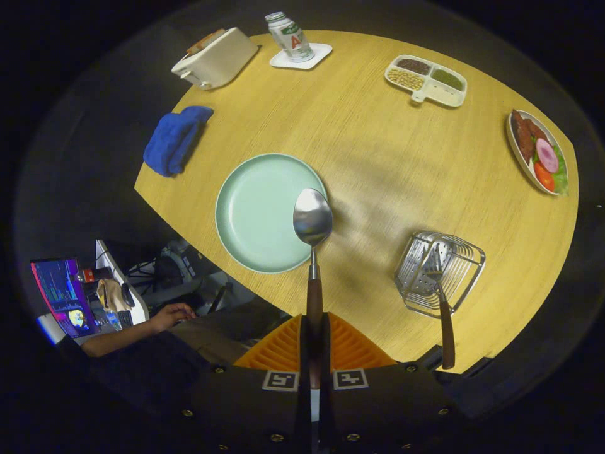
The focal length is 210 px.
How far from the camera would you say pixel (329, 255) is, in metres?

I'd say 0.320 metres.

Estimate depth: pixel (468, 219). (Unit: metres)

I'd estimate 0.244 metres.

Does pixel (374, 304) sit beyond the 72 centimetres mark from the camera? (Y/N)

N

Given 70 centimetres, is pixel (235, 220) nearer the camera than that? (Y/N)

Y

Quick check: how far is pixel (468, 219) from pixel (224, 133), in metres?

About 0.494 metres, straight-line.

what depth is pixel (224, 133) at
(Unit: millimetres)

That's 381 millimetres.

